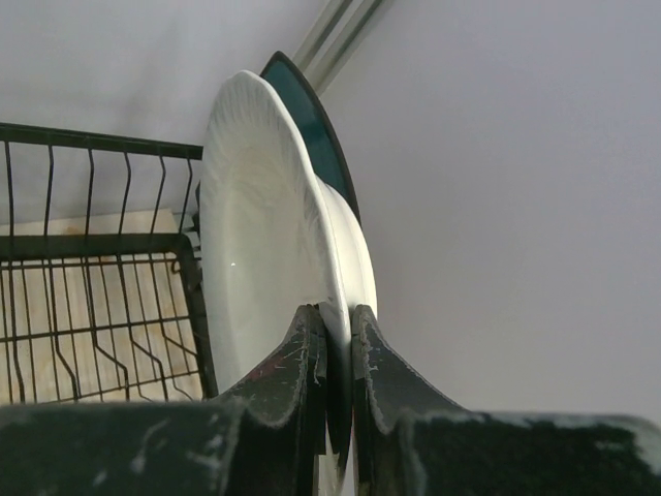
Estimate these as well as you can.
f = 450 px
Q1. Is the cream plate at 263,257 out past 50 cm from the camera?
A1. no

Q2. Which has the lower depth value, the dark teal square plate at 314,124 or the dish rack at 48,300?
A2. the dark teal square plate

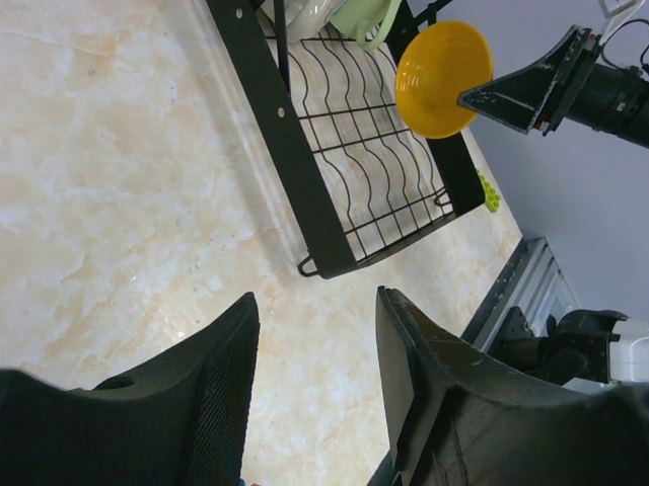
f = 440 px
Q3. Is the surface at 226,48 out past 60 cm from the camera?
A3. no

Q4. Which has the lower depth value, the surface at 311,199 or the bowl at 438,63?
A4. the surface at 311,199

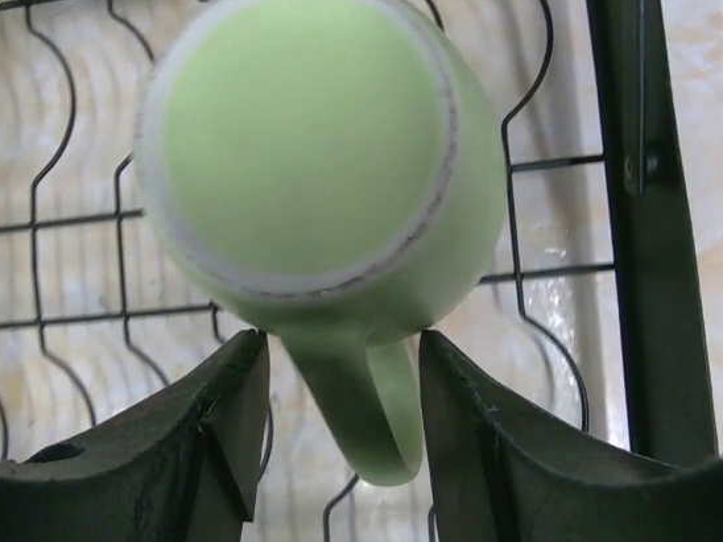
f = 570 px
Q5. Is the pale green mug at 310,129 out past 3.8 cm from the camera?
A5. yes

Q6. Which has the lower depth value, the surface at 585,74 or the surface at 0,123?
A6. the surface at 585,74

